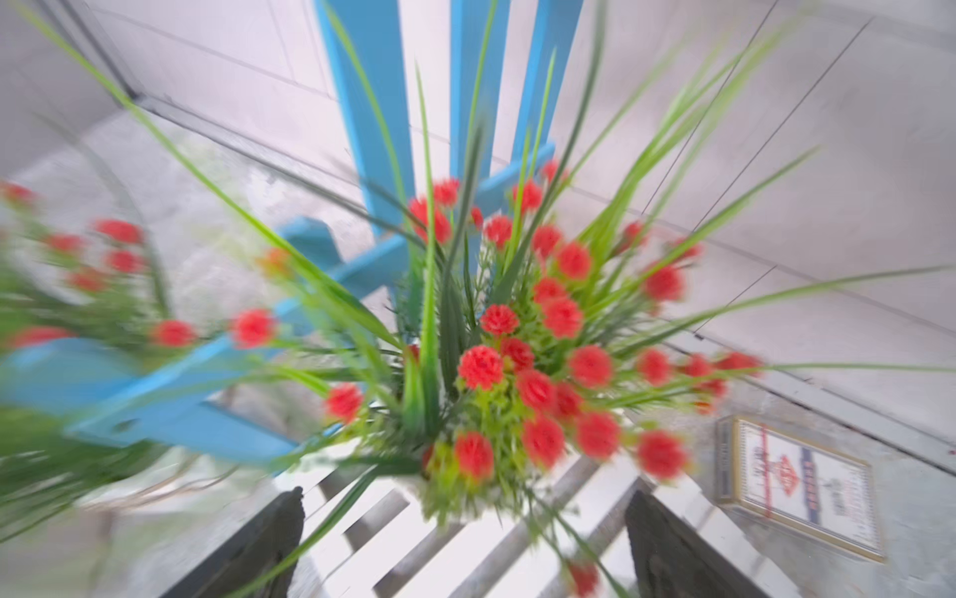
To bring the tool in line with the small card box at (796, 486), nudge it right.
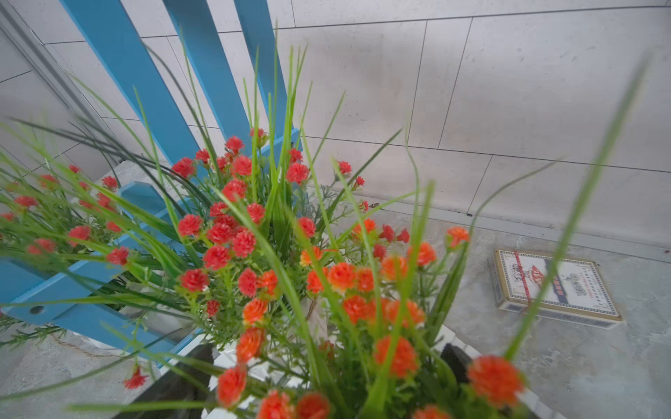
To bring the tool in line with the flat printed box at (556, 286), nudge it right.
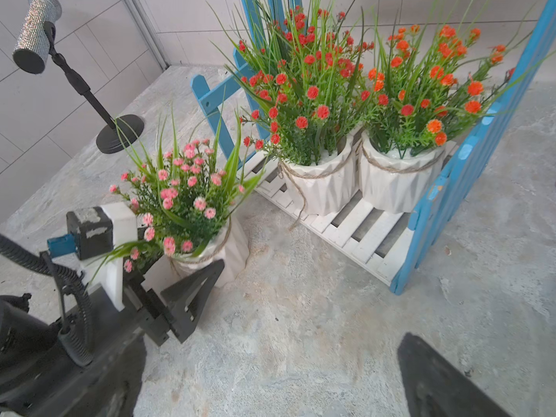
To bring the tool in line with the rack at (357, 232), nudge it right.
